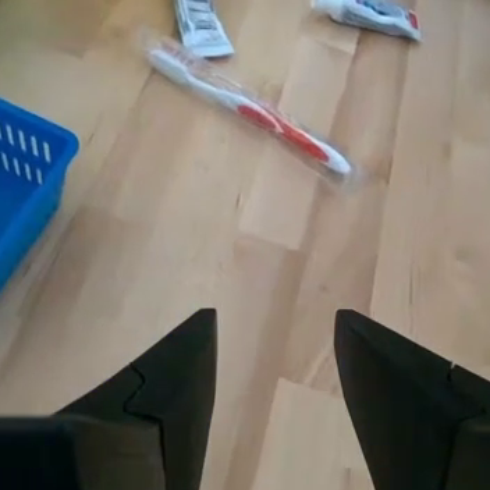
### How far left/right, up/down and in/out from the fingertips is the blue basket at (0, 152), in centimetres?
Left: 14.0 centimetres / up: 2.4 centimetres / forward: 15.2 centimetres

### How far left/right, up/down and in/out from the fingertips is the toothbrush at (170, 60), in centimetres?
Left: 5.7 centimetres / up: 7.6 centimetres / forward: 24.1 centimetres

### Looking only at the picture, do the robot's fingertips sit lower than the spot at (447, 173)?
Yes

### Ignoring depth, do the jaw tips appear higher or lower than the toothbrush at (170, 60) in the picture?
Lower

